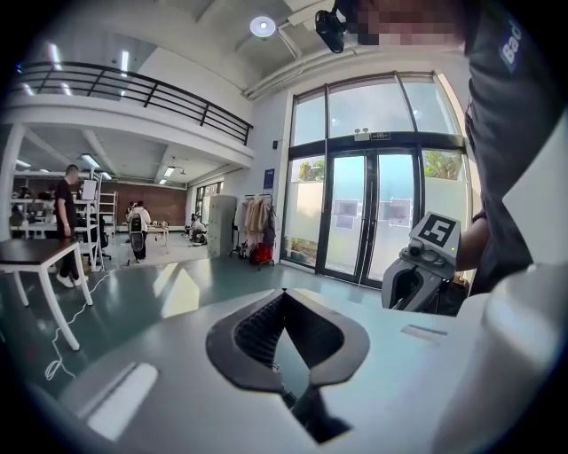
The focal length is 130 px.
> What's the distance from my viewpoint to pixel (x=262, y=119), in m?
It's about 3.116 meters away.
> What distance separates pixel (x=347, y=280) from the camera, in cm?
Approximately 230.8 centimeters.
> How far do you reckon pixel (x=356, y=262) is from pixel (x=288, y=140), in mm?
About 3077 millimeters apart.
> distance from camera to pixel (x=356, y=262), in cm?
221.5 centimeters, roughly.
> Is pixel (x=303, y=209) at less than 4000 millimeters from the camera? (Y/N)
Y
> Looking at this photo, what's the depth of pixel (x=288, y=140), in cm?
It's about 293.2 centimeters away.
